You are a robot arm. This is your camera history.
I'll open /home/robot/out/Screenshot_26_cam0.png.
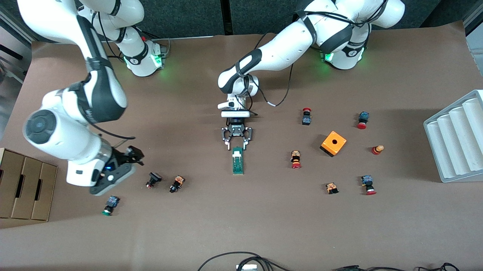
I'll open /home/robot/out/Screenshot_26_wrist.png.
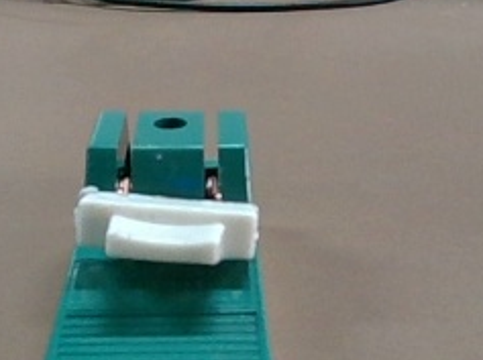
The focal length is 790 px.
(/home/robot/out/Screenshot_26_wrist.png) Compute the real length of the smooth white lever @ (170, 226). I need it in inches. Approximately 1.5 in
